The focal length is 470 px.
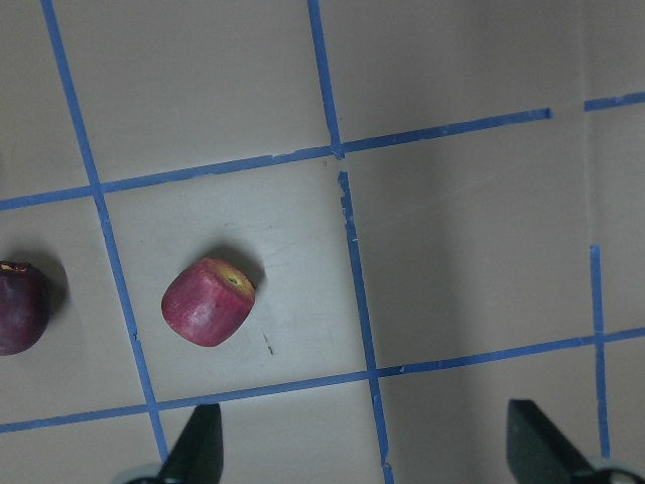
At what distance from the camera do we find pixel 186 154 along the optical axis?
0.451m

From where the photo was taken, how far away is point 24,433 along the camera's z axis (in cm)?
51.3

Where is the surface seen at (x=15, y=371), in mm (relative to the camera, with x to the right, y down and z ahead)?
(-335, 140, 499)

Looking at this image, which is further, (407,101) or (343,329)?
(343,329)

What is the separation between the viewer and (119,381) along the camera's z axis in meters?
0.501

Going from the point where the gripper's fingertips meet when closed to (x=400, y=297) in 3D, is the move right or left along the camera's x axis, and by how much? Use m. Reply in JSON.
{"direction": "right", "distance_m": 0.064}

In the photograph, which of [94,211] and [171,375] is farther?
[171,375]

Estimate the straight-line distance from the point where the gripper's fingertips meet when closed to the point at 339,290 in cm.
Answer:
32.0

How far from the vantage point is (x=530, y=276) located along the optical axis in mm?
477

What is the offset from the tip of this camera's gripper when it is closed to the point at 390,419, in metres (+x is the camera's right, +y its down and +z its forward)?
(0.058, 0.137, 0.349)

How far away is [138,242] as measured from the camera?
0.470 meters

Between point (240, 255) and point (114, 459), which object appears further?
point (114, 459)

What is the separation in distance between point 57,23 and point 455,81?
37.1cm

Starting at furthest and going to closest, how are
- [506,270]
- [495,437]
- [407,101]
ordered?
[495,437], [506,270], [407,101]

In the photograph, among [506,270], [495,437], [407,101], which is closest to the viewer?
[407,101]

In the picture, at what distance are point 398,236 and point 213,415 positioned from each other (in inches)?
13.86

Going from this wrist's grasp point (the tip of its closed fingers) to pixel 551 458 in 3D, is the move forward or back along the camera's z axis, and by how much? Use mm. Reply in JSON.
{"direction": "back", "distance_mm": 44}

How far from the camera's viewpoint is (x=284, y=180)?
17.97 inches

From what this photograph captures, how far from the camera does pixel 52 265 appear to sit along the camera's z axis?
47.6 cm

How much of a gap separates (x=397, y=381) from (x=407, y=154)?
24.0 centimetres

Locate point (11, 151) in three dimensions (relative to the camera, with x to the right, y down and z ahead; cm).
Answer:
(-30.6, -8.7, 45.0)

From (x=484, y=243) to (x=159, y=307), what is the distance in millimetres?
339

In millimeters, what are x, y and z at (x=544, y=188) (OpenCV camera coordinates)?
(214, -52, 458)

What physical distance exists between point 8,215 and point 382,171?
14.75 inches

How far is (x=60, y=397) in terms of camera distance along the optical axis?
0.505 m

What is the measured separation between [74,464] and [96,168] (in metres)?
0.333

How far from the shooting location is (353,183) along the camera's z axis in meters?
0.457
